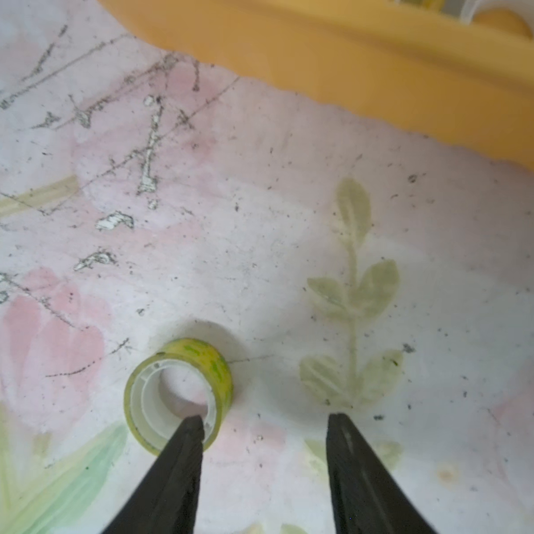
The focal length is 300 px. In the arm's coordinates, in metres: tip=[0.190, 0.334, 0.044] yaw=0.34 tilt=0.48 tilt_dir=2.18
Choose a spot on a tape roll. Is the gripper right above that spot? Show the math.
Tape roll: pixel (190, 354)
Where the gripper would land: (273, 390)
Offset right in the picture ≈ -0.031 m
Offset up in the picture ≈ 0.016 m
Picture right, in the arm's axes = (cos(yaw), sin(yaw)) = (cos(0.34), sin(0.34)) = (0.943, 0.333)
Picture up, in the arm's axes = (-sin(yaw), cos(yaw)) = (-0.333, 0.943)
Move = offset right × picture right + offset up × picture up = -0.031 × (0.943, 0.333) + 0.016 × (-0.333, 0.943) = (-0.035, 0.005) m
New position = tip + move = (0.190, 0.334) + (-0.035, 0.005) = (0.155, 0.339) m
Distance to move = √((-0.035)² + 0.005²) = 0.035 m
Lined up (within 0.02 m)? 0.035 ≥ 0.02, so no
